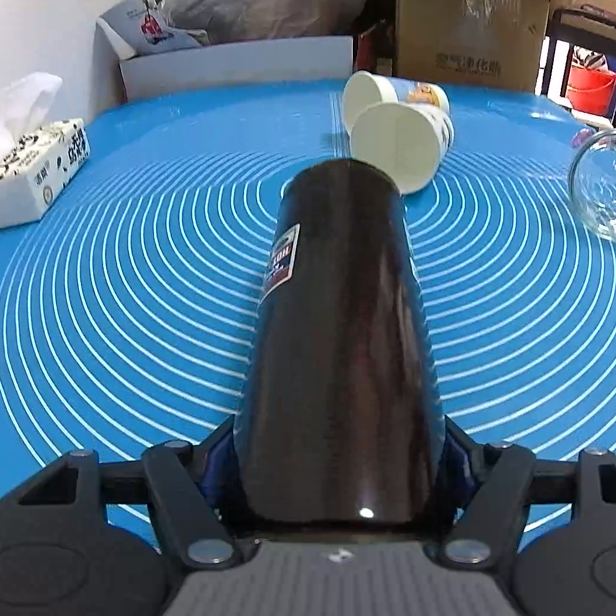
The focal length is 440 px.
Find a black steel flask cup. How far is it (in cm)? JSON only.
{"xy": [340, 334], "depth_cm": 12.1}
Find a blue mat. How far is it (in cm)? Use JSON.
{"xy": [75, 287], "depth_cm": 24.3}
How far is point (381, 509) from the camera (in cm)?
8.6
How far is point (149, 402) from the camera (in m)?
0.185
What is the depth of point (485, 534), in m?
0.063
